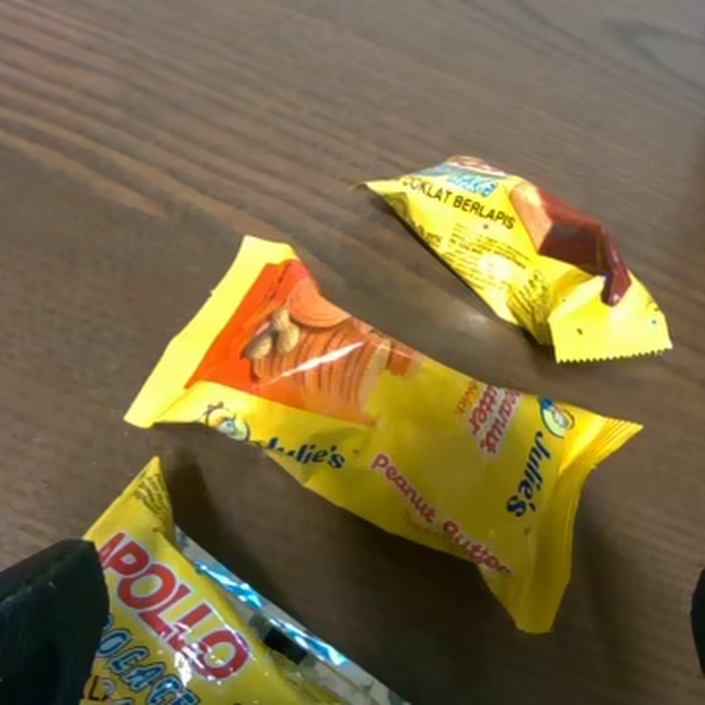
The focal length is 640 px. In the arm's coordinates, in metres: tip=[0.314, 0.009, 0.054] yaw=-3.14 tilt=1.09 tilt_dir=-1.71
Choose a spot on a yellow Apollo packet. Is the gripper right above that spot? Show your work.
Yellow Apollo packet: at (206, 627)
Spot straight below the gripper: (319, 652)
Error right in the image ≈ -0.025 m
Error up in the image ≈ -0.003 m
Image right, in the arm's axes = (cos(yaw), sin(yaw)) = (cos(-3.14), sin(-3.14)) = (-1.000, -0.002)
Image up, in the arm's axes = (-sin(yaw), cos(yaw)) = (0.002, -1.000)
Move = error right · image right + error up · image up = -0.025 · (-1.000, -0.002) + (-0.003) · (0.002, -1.000) = (0.025, 0.003) m
New position = tip + move = (0.314, 0.009) + (0.025, 0.003) = (0.339, 0.012) m
Length of the move = √(0.025² + 0.003²) = 0.025 m
Lined up (within 0.02 m)? 0.025 ≥ 0.02, so no
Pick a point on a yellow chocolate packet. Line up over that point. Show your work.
Yellow chocolate packet: at (517, 232)
Spot straight below the gripper: (319, 652)
Error right in the image ≈ 0.050 m
Error up in the image ≈ 0.121 m
Image right, in the arm's axes = (cos(yaw), sin(yaw)) = (cos(-3.14), sin(-3.14)) = (-1.000, -0.002)
Image up, in the arm's axes = (-sin(yaw), cos(yaw)) = (0.002, -1.000)
Move = error right · image right + error up · image up = 0.050 · (-1.000, -0.002) + 0.121 · (0.002, -1.000) = (-0.050, -0.121) m
New position = tip + move = (0.314, 0.009) + (-0.050, -0.121) = (0.264, -0.112) m
Length of the move = √((-0.050)² + (-0.121)²) = 0.131 m
Already lined up (within 0.02 m)? 0.131 ≥ 0.02, so no
